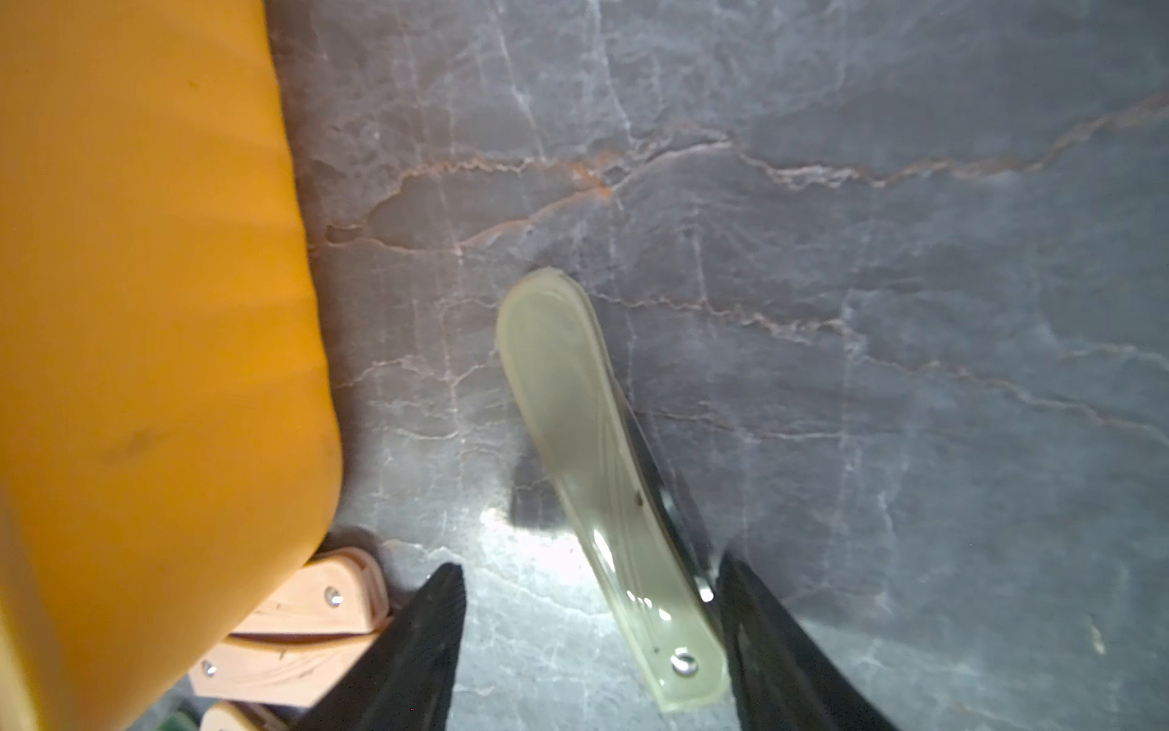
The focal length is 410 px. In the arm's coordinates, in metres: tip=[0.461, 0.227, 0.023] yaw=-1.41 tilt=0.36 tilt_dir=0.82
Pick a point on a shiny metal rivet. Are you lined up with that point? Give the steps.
Shiny metal rivet: at (684, 661)
Where the gripper would land: (590, 581)
Error right in the picture ≈ 0.023 m
Error up in the picture ≈ -0.017 m
Picture right, in the arm's axes = (cos(yaw), sin(yaw)) = (cos(-1.41), sin(-1.41)) = (0.160, -0.987)
Picture up, in the arm's axes = (-sin(yaw), cos(yaw)) = (0.987, 0.160)
Move = error right * picture right + error up * picture up = 0.023 * (0.160, -0.987) + (-0.017) * (0.987, 0.160) = (-0.013, -0.025) m
Target = tip + move = (0.461, 0.227) + (-0.013, -0.025) = (0.448, 0.202) m
Length of the move = sqrt((-0.013)^2 + (-0.025)^2) = 0.028 m
Lined up (within 0.02 m)? 0.028 >= 0.02, so no
